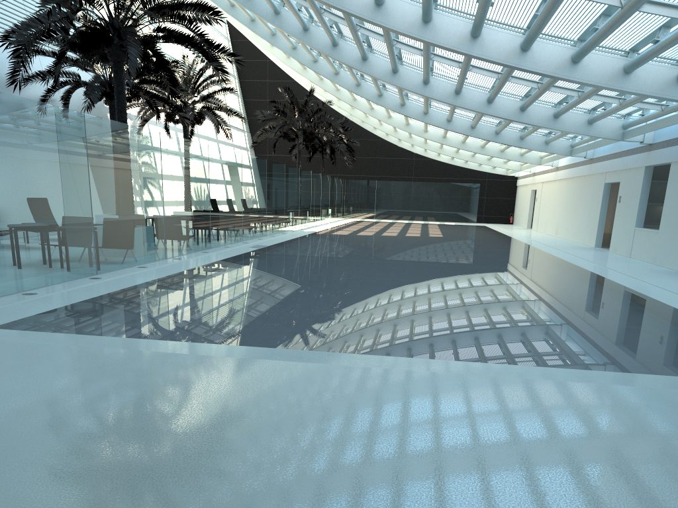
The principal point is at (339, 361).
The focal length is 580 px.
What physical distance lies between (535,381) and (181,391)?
2944 millimetres

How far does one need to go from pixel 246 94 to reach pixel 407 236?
2353 centimetres

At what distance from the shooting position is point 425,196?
3992 cm

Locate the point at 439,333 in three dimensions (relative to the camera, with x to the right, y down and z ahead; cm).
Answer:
(119, -34, 684)

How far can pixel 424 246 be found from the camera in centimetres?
1950

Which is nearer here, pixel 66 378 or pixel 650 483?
pixel 650 483

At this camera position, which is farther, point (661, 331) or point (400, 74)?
point (400, 74)

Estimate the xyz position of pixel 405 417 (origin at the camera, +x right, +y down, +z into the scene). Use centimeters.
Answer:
(47, 39, 404)

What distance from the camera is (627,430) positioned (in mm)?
3944

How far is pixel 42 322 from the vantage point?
6.67 m

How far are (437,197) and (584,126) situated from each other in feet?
78.3

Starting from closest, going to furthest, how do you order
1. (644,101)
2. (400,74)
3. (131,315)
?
(131,315)
(644,101)
(400,74)

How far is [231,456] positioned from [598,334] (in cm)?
540

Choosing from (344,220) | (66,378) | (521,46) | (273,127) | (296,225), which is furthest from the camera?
(344,220)

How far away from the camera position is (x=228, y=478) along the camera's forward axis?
3.08m

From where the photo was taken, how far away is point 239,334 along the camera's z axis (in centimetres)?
643

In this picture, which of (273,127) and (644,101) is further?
(273,127)

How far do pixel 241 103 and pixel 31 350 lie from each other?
39.7 metres

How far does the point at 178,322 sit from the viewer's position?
22.7 ft

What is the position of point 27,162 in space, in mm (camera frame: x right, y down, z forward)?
(-4417, -2823, 8184)

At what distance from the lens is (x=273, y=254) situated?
15.2m

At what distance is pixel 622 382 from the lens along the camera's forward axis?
16.7 feet

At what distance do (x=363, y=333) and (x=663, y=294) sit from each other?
6.75m
